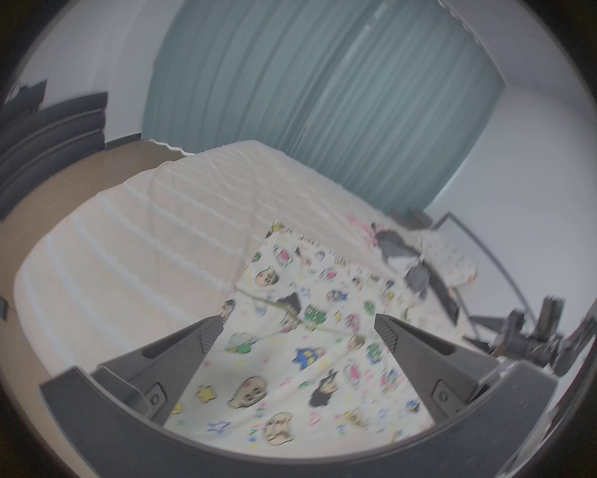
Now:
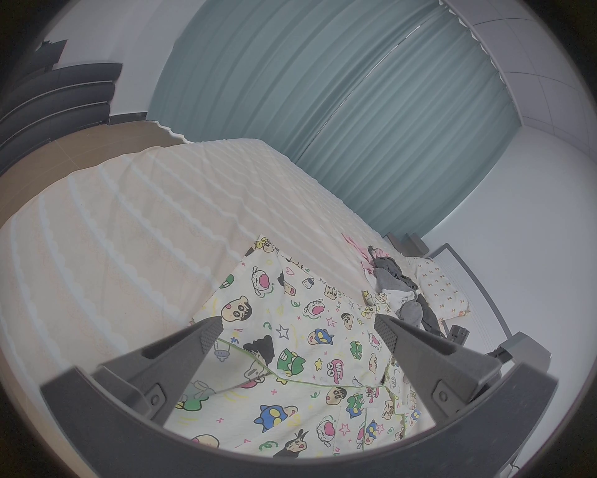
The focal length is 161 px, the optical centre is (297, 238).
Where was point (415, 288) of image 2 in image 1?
[419, 254]
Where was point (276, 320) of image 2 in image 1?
[298, 283]
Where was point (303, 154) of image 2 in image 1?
[297, 146]
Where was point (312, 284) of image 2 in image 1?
[323, 256]
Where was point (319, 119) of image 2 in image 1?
[308, 111]
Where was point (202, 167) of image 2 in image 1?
[213, 173]
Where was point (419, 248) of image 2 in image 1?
[423, 221]
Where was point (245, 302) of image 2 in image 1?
[273, 272]
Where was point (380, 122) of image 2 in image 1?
[366, 105]
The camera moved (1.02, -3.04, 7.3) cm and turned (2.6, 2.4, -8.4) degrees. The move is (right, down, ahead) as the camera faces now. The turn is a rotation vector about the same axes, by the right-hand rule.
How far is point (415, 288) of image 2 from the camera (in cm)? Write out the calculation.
Same point in image 1: (419, 254)
Lens distortion: too large to triangulate
Depth ≈ 58.3 cm
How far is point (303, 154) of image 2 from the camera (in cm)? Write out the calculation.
Same point in image 1: (297, 146)
Lens distortion: too large to triangulate
Depth ≈ 128.7 cm
